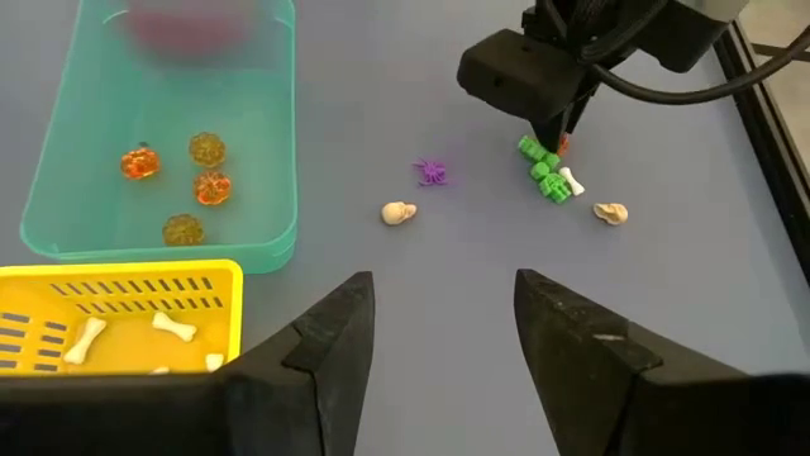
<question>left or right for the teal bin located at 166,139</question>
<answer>Looks like left.</answer>
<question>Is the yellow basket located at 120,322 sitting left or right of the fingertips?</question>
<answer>Left, that's it.</answer>
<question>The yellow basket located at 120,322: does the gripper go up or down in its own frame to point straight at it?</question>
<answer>It's down.</answer>
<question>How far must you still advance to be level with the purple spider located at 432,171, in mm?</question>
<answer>Something like 208 mm.</answer>
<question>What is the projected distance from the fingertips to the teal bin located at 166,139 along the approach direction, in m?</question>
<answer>Something like 0.202 m.</answer>
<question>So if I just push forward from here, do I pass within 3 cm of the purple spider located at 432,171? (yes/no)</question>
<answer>yes</answer>
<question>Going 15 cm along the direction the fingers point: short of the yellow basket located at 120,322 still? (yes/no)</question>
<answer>no</answer>
